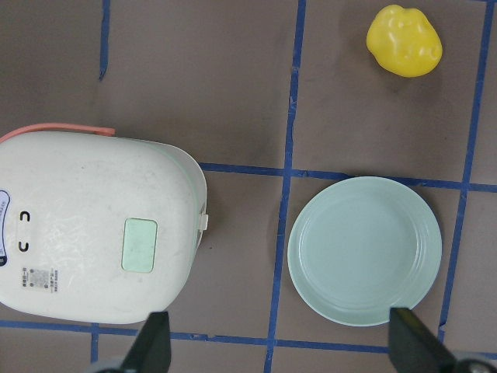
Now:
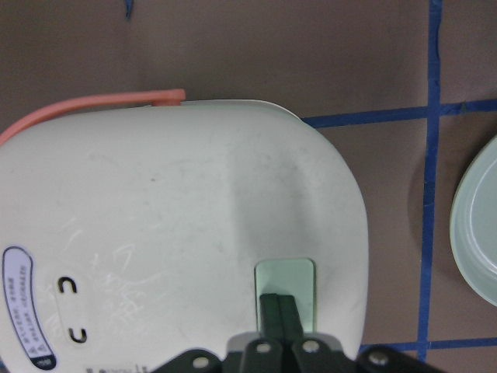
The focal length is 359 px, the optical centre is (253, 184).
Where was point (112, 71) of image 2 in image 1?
[82, 111]
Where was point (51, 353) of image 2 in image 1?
[5, 255]
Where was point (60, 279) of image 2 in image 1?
[22, 212]
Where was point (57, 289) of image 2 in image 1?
[18, 217]
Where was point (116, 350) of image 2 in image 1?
[43, 258]
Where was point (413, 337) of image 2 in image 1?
[264, 334]
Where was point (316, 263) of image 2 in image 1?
[157, 224]
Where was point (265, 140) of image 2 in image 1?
[142, 159]
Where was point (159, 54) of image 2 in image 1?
[115, 106]
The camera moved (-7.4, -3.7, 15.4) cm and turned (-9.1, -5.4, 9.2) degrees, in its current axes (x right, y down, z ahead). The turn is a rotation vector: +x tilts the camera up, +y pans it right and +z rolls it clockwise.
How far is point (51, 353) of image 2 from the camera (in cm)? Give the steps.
Match in image 1: (5, 255)
Lens distortion: small
With the camera's turn undone = (5, 255) rotated by (9.1, 5.4, -9.2) degrees = (66, 228)
Shift in y = 228 − 353 = -125 px
Pixels from centre = 228 − 184 = 44 px
Depth = (focal length × move down − pixels from centre × move ahead) ÷ shift = (359 × (-3.7) − 44 × 15.4) ÷ (-125) = (-1328.3 − 677.6) ÷ (-125) = -2005.9 ÷ (-125) = 16.0 cm
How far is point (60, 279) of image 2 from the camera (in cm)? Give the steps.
Match in image 1: (22, 212)
Lens distortion: small
With the camera's turn undone = (22, 212) rotated by (9.1, 5.4, -9.2) degrees = (71, 187)
Shift in y = 187 − 279 = -92 px
Pixels from centre = 187 − 184 = 3 px
Depth = (focal length × move down − pixels from centre × move ahead) ÷ shift = (359 × (-3.7) − 3 × 15.4) ÷ (-92) = (-1328.3 − 46.2) ÷ (-92) = -1374.5 ÷ (-92) = 14.9 cm
